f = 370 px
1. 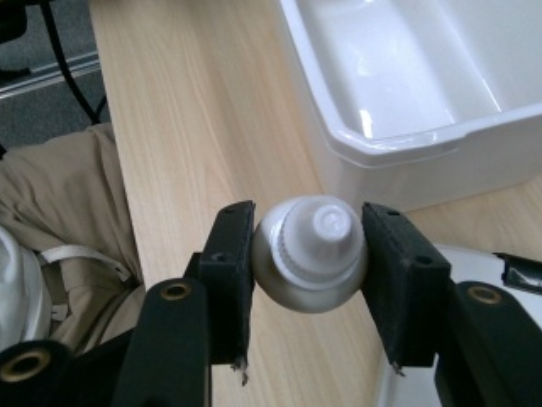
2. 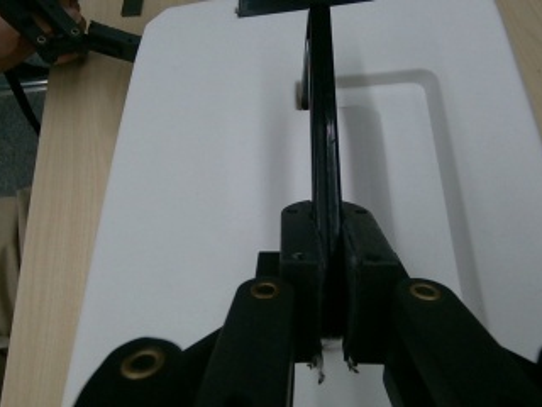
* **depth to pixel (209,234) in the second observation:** 16 centimeters.
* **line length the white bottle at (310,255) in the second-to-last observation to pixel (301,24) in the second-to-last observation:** 14 centimeters.
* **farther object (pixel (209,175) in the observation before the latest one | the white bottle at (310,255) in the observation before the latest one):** Pixel (209,175) in the observation before the latest one.
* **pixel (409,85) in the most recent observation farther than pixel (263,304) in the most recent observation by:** 11 centimeters.
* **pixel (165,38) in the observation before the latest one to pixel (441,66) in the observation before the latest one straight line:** 26 centimeters.
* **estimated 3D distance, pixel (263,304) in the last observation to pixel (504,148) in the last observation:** 14 centimeters.
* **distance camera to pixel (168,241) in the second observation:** 17 centimeters.
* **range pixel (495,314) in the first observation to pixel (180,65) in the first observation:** 34 centimeters.
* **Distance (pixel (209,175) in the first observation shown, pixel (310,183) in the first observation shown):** 8 centimeters.
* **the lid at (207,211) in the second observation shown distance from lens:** 17 centimeters.
